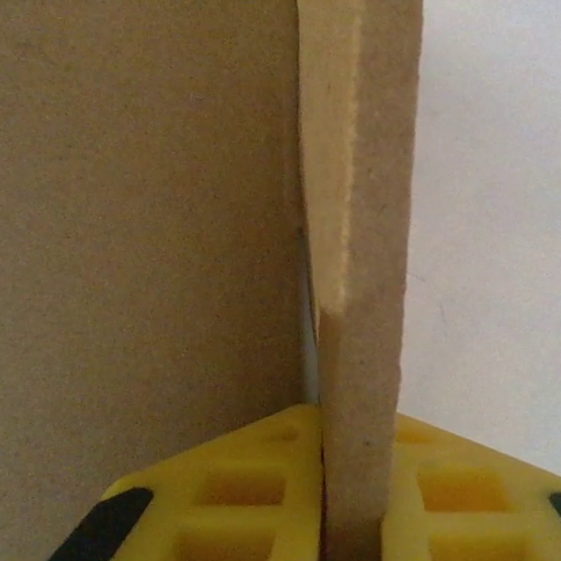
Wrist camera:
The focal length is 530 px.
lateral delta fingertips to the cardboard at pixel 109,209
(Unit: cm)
I'd say 4.2 cm to the left.
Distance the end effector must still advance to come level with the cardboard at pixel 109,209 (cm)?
Around 1.6 cm forward.
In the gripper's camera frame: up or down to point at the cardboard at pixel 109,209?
Up from the camera's view.
